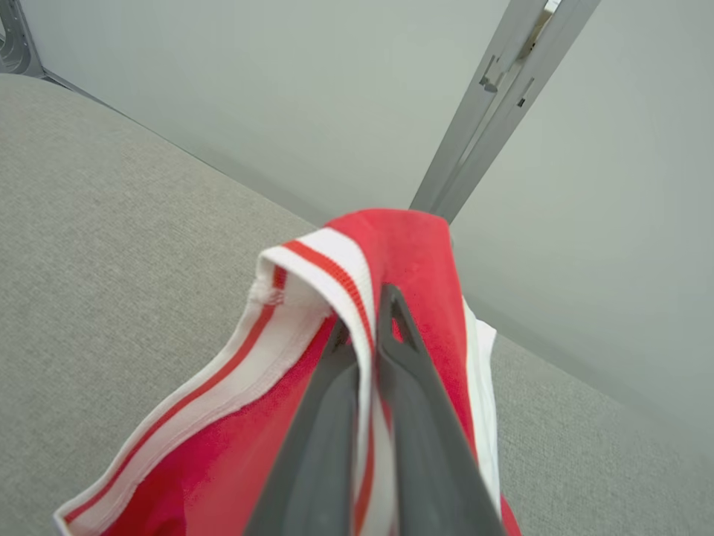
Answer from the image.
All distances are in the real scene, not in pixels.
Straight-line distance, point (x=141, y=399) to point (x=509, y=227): 50.4 centimeters.
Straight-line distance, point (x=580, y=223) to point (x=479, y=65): 25.2 centimeters.
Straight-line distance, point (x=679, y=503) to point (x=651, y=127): 39.7 centimeters.
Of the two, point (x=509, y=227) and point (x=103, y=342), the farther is point (x=509, y=227).
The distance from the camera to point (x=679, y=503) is 34.9 centimeters.
